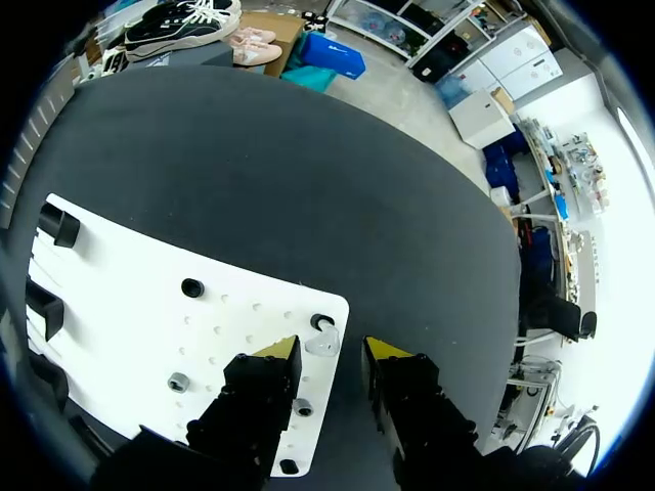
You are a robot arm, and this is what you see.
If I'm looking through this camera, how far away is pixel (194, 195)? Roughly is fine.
Close to 5 inches.
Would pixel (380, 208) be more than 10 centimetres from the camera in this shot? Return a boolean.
true
